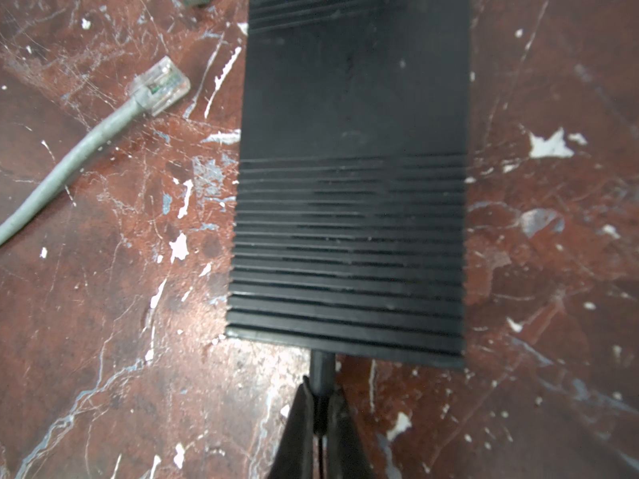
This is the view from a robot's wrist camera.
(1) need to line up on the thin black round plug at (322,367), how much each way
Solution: Right by 3 millimeters, then up by 16 millimeters.
